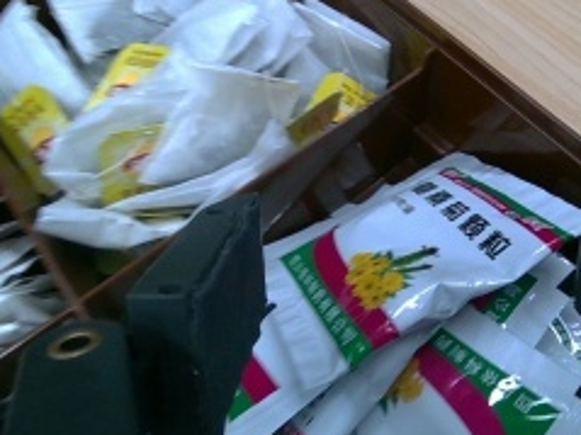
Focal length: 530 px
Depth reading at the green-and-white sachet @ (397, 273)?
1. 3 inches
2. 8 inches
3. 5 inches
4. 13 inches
3. 5 inches
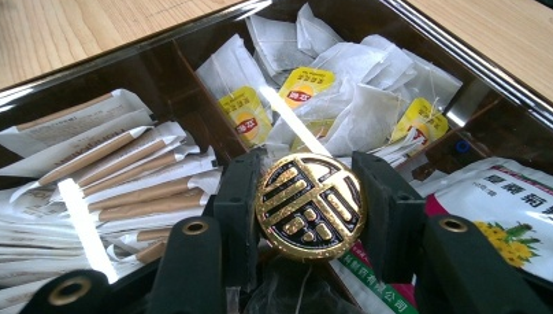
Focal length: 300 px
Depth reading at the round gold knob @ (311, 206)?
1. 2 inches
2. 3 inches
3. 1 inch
2. 3 inches
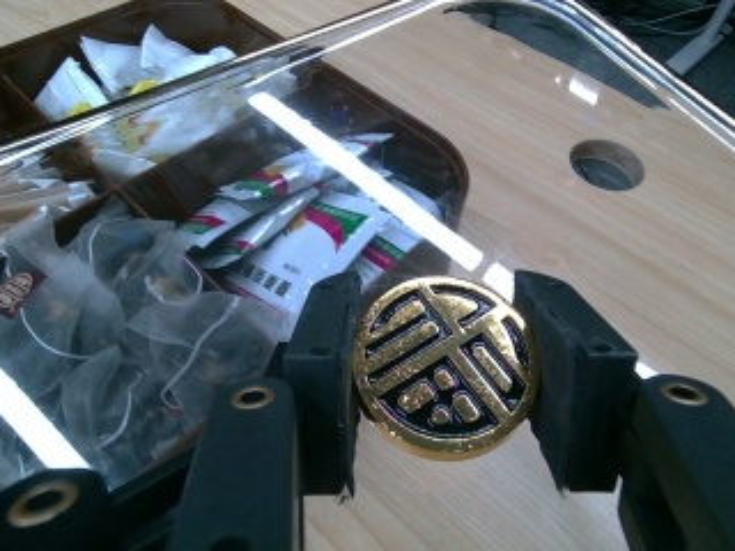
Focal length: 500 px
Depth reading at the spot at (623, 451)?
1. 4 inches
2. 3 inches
2. 3 inches
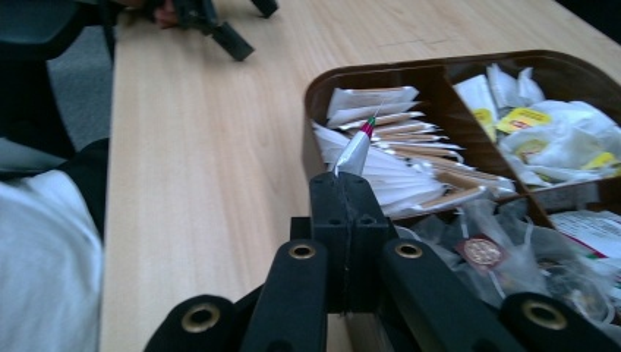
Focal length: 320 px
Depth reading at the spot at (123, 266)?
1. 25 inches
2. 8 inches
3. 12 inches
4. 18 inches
2. 8 inches
